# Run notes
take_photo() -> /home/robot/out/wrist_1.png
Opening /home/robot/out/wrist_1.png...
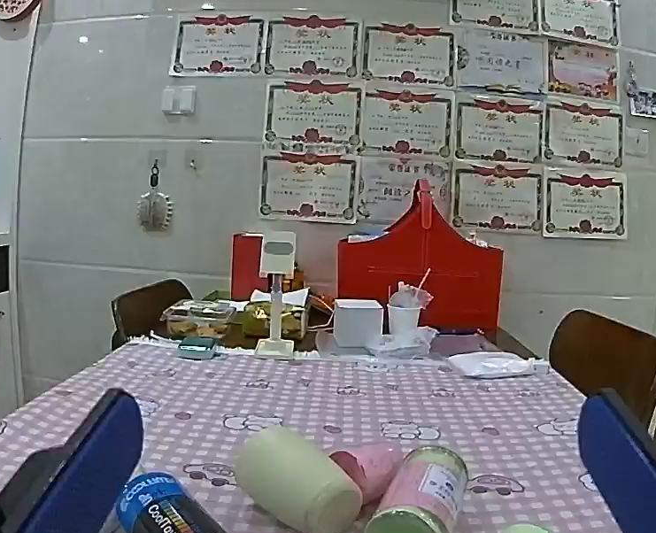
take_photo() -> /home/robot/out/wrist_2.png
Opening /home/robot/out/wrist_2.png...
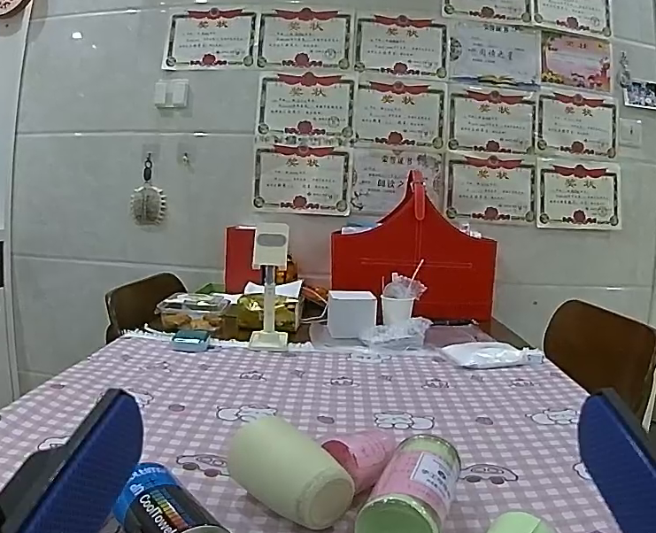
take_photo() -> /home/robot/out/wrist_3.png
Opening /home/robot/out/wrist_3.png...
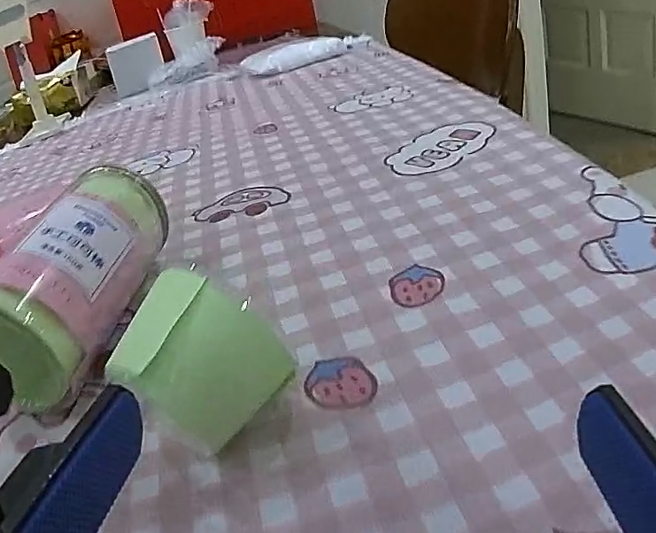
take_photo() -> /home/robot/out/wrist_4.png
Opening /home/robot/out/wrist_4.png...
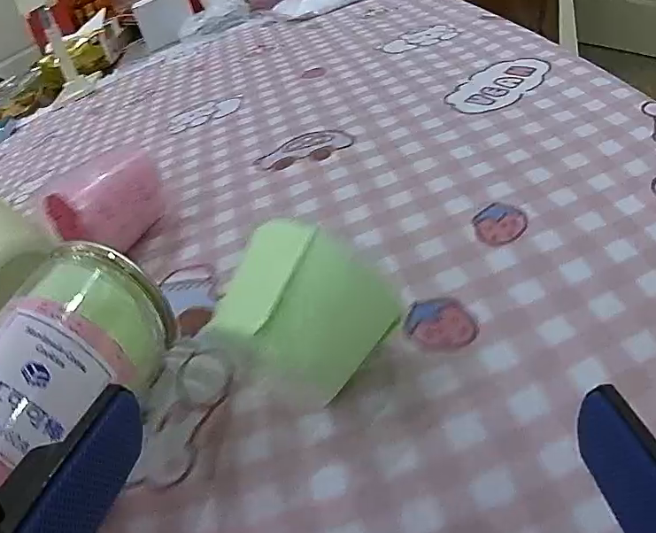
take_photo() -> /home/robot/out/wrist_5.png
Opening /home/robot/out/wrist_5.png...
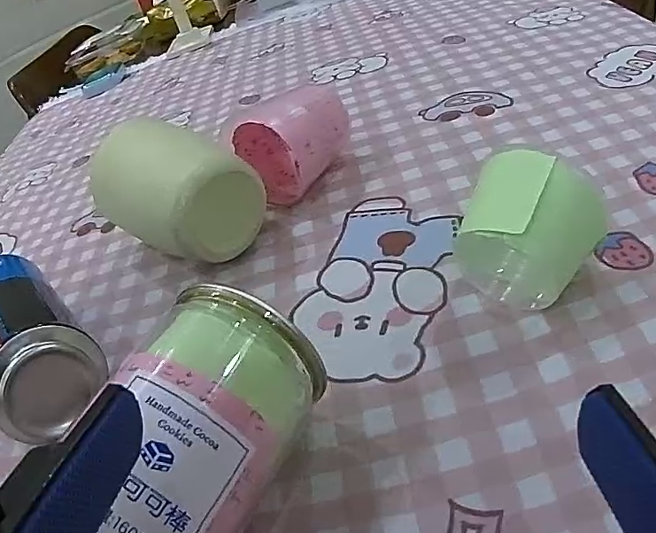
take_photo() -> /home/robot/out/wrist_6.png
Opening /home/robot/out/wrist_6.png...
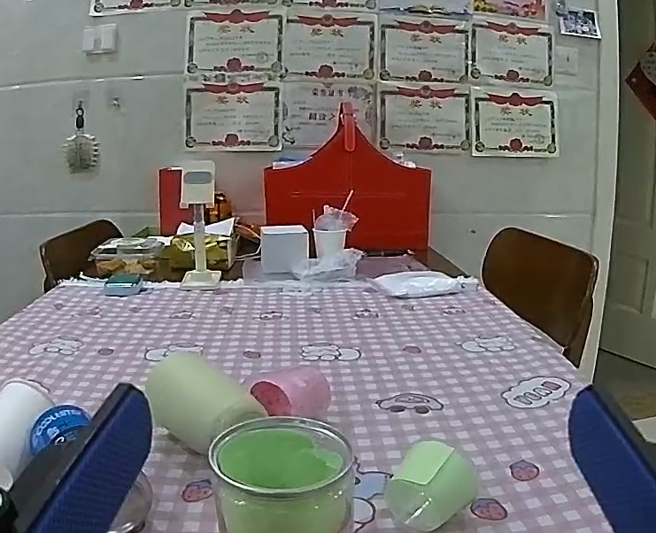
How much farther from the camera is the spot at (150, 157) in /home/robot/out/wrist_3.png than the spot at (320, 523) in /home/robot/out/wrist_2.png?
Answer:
0.09 m
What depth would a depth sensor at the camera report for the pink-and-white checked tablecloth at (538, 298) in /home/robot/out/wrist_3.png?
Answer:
0.22 m
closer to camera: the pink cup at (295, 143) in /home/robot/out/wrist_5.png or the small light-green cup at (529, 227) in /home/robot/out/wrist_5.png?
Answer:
the small light-green cup
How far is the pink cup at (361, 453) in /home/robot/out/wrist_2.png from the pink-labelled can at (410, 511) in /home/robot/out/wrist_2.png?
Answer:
0.11 m
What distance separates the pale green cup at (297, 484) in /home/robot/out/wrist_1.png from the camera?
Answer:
0.43 m
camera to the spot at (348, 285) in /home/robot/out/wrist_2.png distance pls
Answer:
1.34 m
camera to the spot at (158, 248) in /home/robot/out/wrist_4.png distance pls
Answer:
0.32 m
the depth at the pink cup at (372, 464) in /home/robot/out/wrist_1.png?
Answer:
0.48 m
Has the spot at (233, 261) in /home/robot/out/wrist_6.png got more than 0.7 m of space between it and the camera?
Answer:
yes
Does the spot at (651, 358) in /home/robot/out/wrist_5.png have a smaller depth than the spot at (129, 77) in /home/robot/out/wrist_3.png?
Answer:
yes
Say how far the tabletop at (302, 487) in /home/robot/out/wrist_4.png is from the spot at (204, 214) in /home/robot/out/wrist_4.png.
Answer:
0.20 m
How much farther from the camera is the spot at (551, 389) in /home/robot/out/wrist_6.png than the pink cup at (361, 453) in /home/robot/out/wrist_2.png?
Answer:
0.10 m
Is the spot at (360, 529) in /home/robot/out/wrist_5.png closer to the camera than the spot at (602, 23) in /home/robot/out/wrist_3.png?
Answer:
yes
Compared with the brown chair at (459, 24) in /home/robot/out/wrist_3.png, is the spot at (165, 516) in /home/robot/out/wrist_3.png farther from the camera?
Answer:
no
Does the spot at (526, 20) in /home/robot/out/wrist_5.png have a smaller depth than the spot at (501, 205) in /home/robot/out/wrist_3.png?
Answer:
no
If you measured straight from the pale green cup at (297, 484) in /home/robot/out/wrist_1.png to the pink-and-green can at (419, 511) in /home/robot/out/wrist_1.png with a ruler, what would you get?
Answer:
0.11 m
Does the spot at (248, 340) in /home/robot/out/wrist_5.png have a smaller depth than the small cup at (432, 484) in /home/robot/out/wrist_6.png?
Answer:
yes
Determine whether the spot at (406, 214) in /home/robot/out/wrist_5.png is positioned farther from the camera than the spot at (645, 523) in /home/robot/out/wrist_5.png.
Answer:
yes
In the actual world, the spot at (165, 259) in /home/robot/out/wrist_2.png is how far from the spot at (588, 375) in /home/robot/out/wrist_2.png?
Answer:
1.16 m
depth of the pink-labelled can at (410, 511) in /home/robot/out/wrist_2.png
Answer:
0.37 m
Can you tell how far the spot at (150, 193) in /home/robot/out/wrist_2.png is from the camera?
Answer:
1.53 m
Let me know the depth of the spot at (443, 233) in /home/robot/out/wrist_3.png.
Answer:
0.29 m
